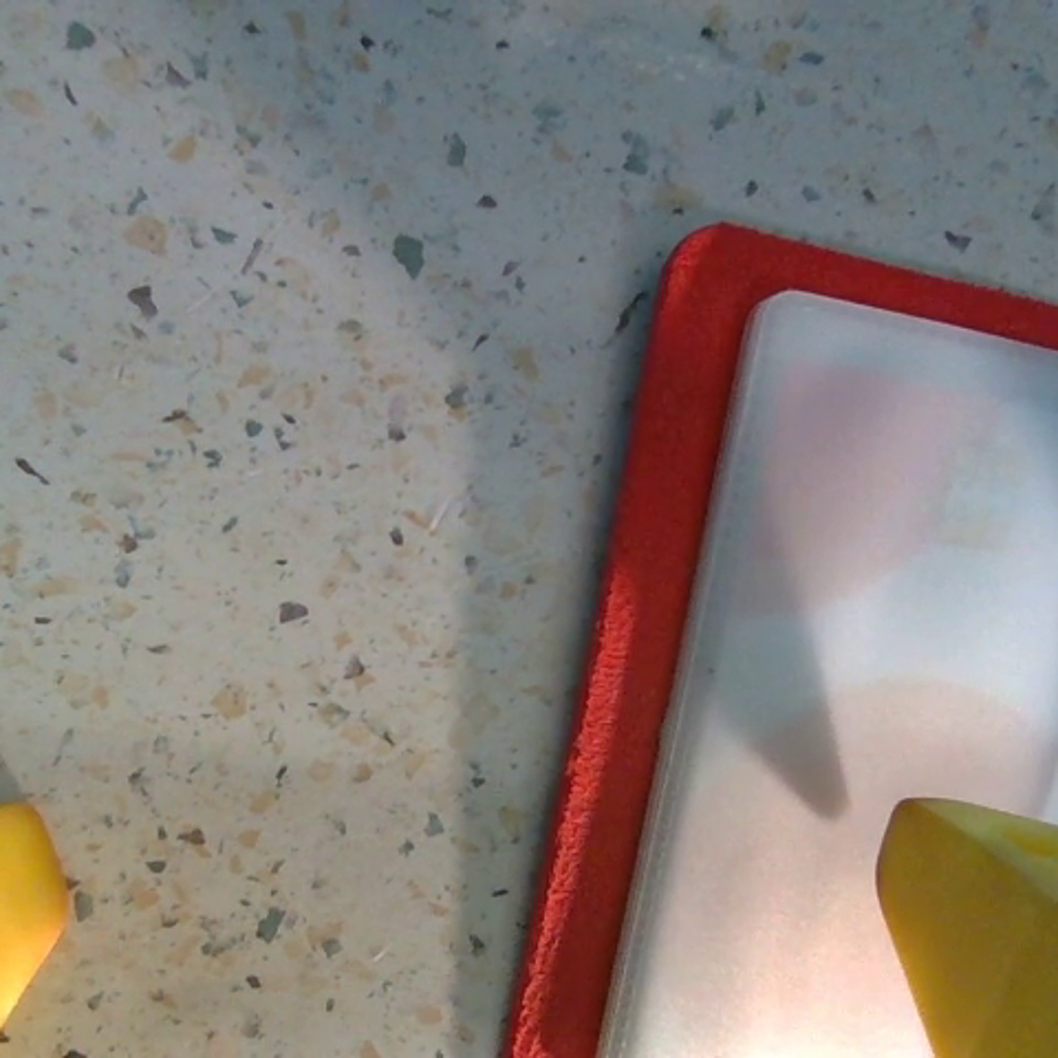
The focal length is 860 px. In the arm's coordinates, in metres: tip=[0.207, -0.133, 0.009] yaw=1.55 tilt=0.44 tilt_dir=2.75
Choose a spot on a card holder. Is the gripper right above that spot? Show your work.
Card holder: at (618, 662)
Where the gripper would land: (448, 831)
Gap right in the picture: about 0.019 m
Gap up in the picture: about 0.018 m
Picture right, in the arm's axes = (cos(yaw), sin(yaw)) = (cos(1.55), sin(1.55)) = (0.021, 1.000)
Picture up, in the arm's axes = (-sin(yaw), cos(yaw)) = (-1.000, 0.021)
Move = gap right * picture right + gap up * picture up = 0.019 * (0.021, 1.000) + 0.018 * (-1.000, 0.021) = (-0.018, 0.019) m
Goal = tip + move = (0.207, -0.133) + (-0.018, 0.019) = (0.189, -0.114) m
Length of the move = sqrt((-0.018)^2 + 0.019^2) = 0.026 m
Lined up (within 0.02 m)? 0.026 >= 0.02, so no
